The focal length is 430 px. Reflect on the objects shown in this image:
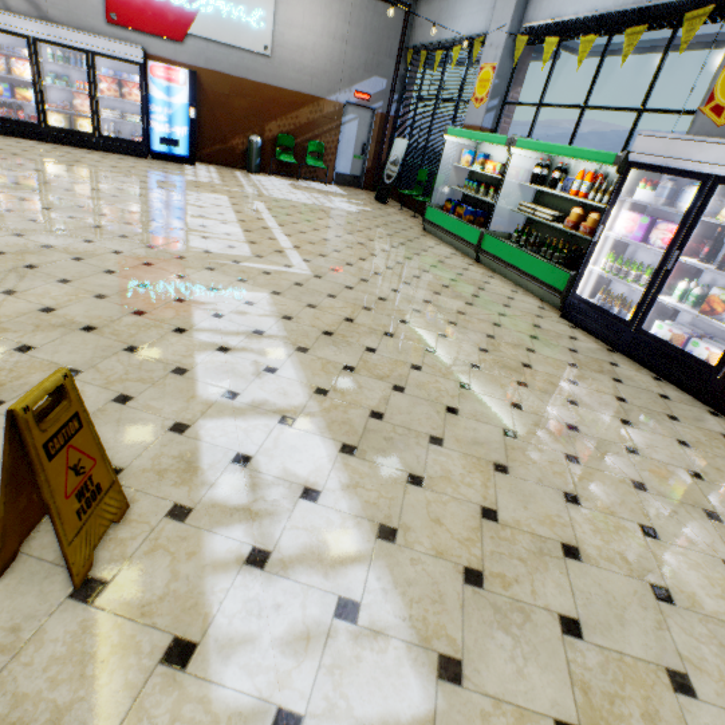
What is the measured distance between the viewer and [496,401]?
3.47m

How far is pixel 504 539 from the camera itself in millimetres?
2226

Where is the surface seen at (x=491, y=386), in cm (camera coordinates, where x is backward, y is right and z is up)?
(-368, 111, -21)

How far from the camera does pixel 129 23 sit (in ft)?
32.6

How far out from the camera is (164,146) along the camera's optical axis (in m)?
10.7

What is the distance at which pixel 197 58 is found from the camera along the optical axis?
10.7 meters

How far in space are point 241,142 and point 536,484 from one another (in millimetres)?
12358

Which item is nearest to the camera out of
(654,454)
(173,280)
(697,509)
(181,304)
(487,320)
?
(697,509)

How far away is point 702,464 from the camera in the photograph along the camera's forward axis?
3.22 m

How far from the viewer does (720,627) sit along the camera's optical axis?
200cm

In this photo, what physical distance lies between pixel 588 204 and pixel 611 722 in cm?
665

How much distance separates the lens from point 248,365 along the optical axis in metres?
3.24

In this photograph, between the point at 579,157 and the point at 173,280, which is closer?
the point at 173,280

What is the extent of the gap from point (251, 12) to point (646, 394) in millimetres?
12269

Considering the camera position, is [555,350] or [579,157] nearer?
[555,350]

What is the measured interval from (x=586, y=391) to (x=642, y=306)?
1628 mm

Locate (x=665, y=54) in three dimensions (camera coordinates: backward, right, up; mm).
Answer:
(-5675, 4107, 4177)

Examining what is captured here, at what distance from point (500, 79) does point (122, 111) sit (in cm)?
887

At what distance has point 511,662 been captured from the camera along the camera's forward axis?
1688 millimetres

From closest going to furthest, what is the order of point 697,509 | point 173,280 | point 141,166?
point 697,509
point 173,280
point 141,166

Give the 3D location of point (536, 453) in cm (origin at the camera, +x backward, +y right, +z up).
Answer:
(-294, 121, -63)

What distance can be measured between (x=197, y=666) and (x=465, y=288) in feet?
18.1

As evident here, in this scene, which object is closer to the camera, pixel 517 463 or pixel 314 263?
pixel 517 463
